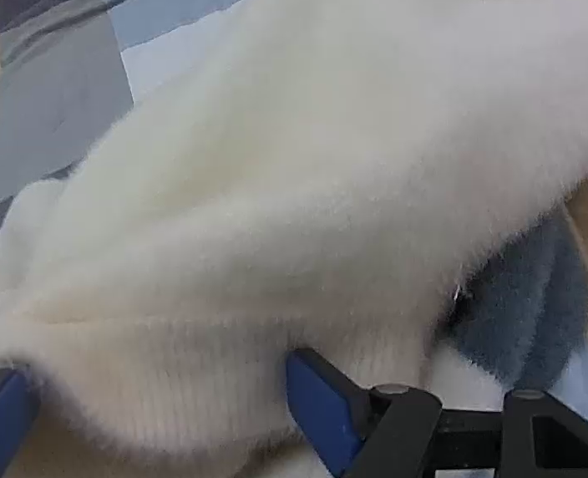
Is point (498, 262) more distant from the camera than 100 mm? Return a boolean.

true

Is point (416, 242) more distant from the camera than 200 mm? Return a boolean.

false

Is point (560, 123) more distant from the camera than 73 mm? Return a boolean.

true

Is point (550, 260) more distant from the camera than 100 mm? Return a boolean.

true

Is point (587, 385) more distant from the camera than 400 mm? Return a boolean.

false

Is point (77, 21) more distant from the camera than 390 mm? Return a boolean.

true

